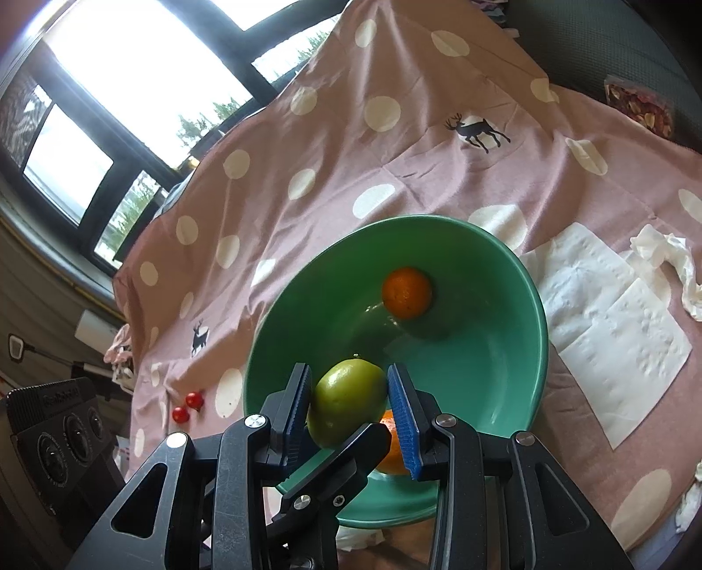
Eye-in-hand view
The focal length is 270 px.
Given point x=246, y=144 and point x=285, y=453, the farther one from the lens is point x=246, y=144.
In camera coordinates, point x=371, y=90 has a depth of 14.5 inches.
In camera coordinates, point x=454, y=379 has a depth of 7.2 inches.
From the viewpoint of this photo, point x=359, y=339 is 9.7 inches away.
